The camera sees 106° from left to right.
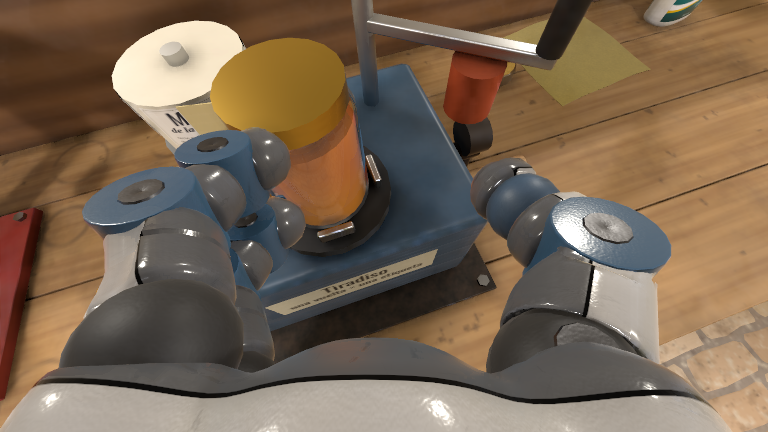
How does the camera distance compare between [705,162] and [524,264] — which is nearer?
[524,264]

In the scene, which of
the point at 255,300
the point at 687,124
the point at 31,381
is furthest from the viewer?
the point at 687,124

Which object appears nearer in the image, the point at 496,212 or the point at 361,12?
the point at 496,212

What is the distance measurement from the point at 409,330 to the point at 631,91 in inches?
21.95

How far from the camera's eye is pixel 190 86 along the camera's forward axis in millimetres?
210

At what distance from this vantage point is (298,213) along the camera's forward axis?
0.387 feet

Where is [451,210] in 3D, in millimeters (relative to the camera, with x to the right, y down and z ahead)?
(56, -5, 243)

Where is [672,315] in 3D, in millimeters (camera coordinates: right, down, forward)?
(346, 119, 349)

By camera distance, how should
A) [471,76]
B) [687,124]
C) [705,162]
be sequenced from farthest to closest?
[687,124]
[705,162]
[471,76]

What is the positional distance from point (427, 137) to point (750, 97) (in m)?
0.628

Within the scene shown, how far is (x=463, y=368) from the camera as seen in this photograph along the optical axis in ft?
0.128

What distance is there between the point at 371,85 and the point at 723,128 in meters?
0.587

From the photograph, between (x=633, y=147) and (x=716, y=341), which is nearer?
(x=633, y=147)

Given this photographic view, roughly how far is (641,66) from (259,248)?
2.387 ft

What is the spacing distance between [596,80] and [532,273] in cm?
62.3

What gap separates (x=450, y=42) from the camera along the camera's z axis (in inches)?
8.33

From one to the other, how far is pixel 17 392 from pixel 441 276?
0.519 m

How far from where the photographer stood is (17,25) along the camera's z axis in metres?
0.367

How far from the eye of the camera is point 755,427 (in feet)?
3.274

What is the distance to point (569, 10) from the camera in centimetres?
16.7

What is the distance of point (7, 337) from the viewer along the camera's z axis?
356 millimetres

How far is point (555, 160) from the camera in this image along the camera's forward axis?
451mm

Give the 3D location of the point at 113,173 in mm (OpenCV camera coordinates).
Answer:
(-440, -69, 473)
